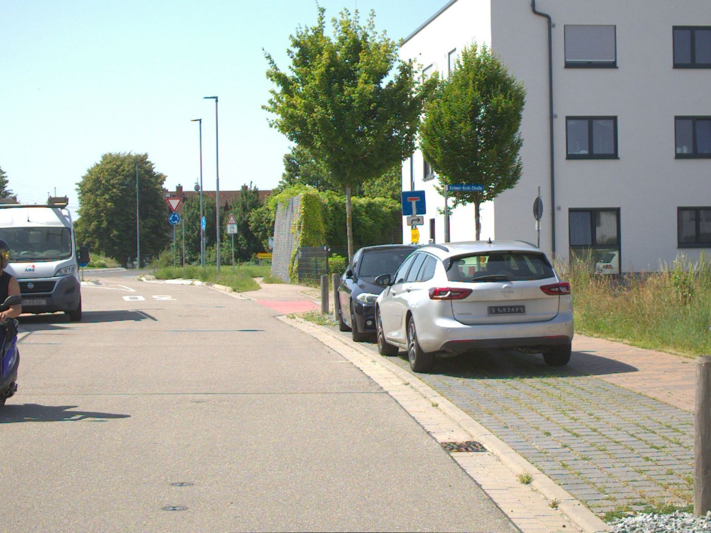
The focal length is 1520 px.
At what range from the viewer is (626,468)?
33.8 ft

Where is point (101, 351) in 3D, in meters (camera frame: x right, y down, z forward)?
(-3.59, 1.20, 21.56)

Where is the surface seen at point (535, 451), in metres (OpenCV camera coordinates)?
(1.33, 1.35, 11.24)

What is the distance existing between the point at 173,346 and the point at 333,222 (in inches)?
1579

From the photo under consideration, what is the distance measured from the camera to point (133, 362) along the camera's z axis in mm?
19904

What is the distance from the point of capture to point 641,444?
11351mm

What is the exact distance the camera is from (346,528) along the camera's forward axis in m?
8.37

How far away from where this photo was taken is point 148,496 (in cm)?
937

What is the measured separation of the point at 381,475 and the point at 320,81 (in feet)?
68.2

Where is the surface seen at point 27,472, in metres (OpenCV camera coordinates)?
(-2.20, 1.38, 10.24)

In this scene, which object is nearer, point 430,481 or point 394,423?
point 430,481

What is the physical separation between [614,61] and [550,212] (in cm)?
515

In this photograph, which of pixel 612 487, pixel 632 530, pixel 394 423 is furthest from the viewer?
pixel 394 423

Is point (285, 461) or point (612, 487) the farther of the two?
point (285, 461)

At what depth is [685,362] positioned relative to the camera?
701 inches

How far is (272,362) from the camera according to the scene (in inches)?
783

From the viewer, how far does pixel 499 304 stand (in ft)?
54.7

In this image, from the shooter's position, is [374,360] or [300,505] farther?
[374,360]

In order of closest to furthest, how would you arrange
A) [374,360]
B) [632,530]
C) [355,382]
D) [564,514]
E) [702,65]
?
[632,530] < [564,514] < [355,382] < [374,360] < [702,65]

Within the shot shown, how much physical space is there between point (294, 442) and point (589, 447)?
2.28 m

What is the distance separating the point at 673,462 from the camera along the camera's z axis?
10.5 metres

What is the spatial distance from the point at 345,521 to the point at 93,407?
20.7 ft

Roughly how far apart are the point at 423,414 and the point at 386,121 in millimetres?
16112
